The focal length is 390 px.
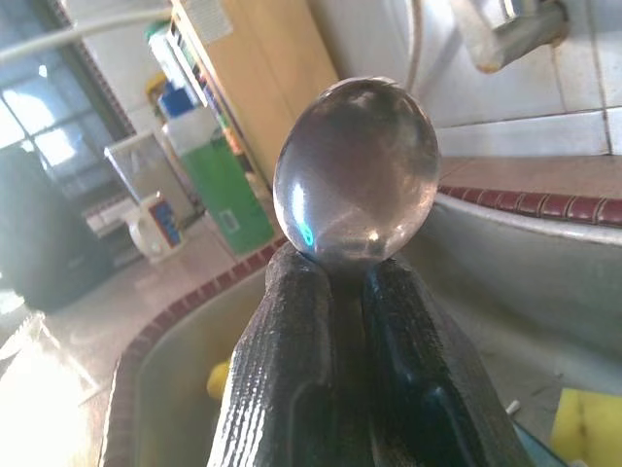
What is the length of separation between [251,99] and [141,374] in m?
0.318

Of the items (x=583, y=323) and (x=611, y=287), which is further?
(x=583, y=323)

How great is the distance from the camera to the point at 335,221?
81 mm

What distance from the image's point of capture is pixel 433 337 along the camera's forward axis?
0.205 feet

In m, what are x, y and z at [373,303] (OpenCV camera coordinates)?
(0.012, 0.014, 0.074)

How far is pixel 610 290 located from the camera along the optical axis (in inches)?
9.28

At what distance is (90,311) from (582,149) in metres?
0.569

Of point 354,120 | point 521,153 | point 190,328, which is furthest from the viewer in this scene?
point 190,328

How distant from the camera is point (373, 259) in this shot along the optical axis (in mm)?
83

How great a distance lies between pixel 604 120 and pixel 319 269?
302 mm

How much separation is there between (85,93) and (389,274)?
1086 mm

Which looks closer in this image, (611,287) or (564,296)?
(611,287)

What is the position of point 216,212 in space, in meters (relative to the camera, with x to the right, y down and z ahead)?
(-0.110, -0.017, 0.448)

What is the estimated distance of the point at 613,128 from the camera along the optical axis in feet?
0.911

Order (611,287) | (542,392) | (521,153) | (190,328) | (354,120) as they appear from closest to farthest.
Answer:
(354,120) < (611,287) < (542,392) < (521,153) < (190,328)

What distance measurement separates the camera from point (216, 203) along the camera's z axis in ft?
1.454

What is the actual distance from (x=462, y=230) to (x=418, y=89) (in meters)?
0.181

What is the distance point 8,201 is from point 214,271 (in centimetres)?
39.9

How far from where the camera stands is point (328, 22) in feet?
1.709

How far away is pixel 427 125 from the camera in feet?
0.272

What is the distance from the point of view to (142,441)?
0.266 metres

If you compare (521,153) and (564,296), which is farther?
(521,153)

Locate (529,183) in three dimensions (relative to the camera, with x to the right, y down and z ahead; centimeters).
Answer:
(17.2, -3.5, 30.9)
